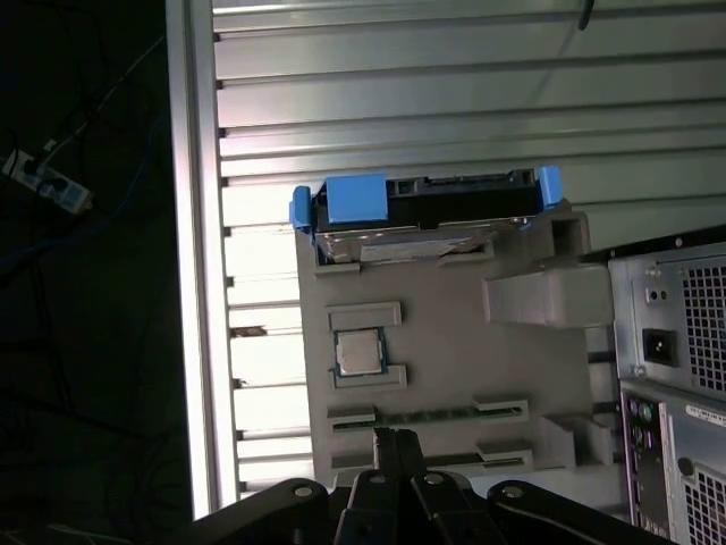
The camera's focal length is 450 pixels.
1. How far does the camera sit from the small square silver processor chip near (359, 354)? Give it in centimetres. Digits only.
33.5
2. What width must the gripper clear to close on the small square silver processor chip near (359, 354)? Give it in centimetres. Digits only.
3.4
